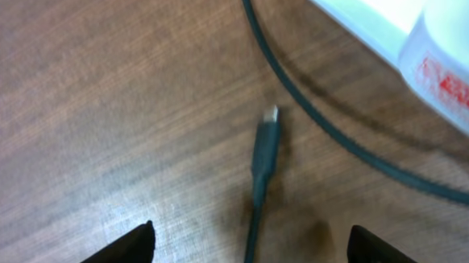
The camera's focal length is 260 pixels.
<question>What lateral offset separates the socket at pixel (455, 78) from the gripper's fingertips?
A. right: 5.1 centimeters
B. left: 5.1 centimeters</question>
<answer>A.</answer>
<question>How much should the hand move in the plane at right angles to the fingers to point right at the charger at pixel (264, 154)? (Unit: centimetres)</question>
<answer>Right: 0.6 centimeters, up: 1.8 centimeters.</answer>
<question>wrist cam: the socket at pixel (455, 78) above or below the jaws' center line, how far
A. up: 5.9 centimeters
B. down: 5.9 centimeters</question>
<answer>A.</answer>
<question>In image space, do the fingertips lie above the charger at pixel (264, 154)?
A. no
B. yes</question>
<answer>A.</answer>
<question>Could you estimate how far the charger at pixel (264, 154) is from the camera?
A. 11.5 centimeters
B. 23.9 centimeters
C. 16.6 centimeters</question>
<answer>A.</answer>
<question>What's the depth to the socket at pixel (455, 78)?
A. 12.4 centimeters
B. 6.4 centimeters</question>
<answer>B.</answer>
